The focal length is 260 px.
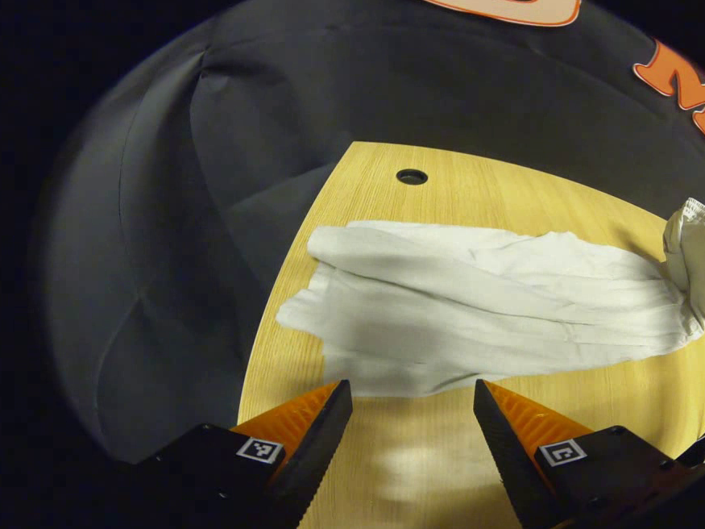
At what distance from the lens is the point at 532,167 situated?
1.434 feet

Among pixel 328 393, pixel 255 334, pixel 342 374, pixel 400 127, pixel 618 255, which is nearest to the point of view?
pixel 328 393

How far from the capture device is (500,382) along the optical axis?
0.188 metres

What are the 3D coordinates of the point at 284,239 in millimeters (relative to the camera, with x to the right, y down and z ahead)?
(-160, -64, 582)

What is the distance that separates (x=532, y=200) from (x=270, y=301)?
0.472 m

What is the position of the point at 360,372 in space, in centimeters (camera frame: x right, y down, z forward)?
(0.3, 10.8, 21.2)

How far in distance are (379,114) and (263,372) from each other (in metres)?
0.516

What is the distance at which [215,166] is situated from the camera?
38.7 cm

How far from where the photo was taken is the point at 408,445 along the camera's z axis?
163 mm

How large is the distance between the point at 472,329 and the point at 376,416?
0.436 feet

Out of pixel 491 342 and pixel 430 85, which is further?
pixel 430 85

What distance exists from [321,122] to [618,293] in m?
0.631

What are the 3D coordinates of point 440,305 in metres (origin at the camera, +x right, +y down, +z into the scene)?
(0.089, 0.047, 0.248)

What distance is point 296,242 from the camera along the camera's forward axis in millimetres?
335

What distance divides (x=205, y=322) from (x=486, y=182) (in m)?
0.663

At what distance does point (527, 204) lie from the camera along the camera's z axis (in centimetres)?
37.2

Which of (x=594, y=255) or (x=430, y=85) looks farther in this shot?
(x=430, y=85)

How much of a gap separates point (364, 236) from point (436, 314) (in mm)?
124

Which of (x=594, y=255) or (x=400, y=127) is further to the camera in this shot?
(x=400, y=127)

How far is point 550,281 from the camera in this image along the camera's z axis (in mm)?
252

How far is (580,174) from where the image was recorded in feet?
1.279

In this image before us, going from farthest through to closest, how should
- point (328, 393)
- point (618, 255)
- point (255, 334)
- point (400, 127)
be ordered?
1. point (255, 334)
2. point (400, 127)
3. point (618, 255)
4. point (328, 393)

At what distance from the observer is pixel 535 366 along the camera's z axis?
18.8 centimetres
